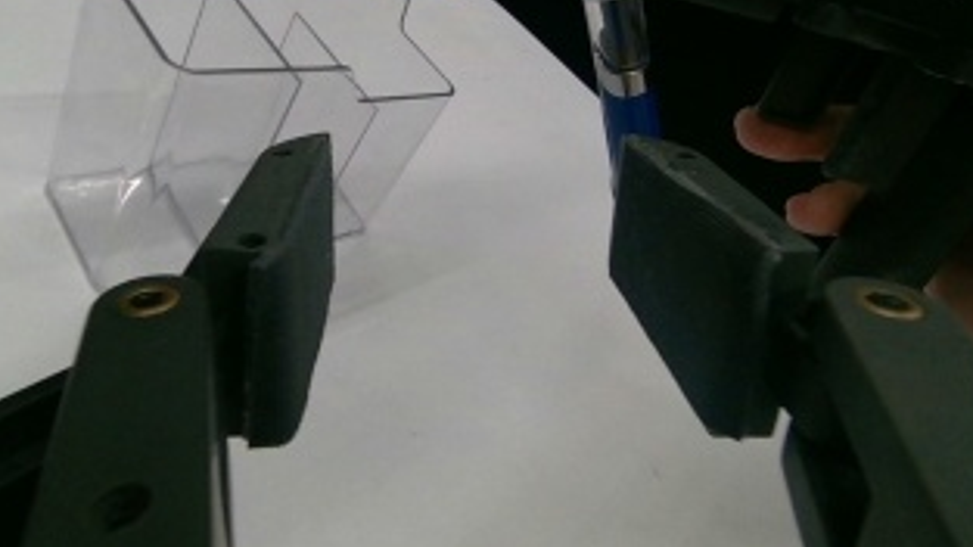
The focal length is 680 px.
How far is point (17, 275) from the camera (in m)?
0.23
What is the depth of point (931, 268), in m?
0.16
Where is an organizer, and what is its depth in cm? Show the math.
Position in the image: (237, 51)
Edge pixels: (61, 110), (414, 150)
Apparent size = √((414 - 61)² + (150 - 110)²) = 355 px
Actual size ≈ 12.9 cm
Depth = focal length × actual size / apparent size = 680 × 12.9 / 355 = 24.7 cm
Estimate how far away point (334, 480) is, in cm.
22.6
